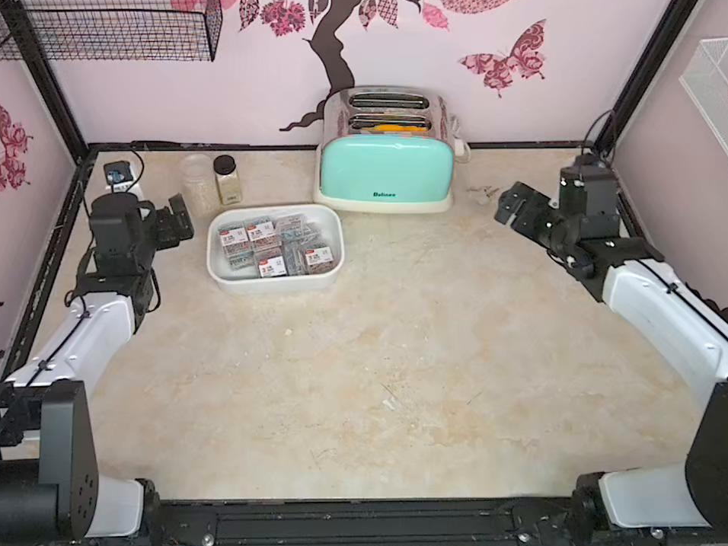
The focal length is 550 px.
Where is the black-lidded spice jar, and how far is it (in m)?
(228, 192), 1.098 m
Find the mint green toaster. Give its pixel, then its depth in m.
(387, 148), 0.995 m
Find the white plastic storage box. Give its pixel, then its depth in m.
(269, 248), 1.014 m
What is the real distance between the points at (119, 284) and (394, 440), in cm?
48.3
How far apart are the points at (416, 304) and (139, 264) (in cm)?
50.0
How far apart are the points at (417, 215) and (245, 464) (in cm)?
55.6
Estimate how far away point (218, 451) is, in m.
0.84
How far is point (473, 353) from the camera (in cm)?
92.8
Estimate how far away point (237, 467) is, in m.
0.82
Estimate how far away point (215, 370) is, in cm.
91.4
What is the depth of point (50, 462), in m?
0.43
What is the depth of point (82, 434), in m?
0.46
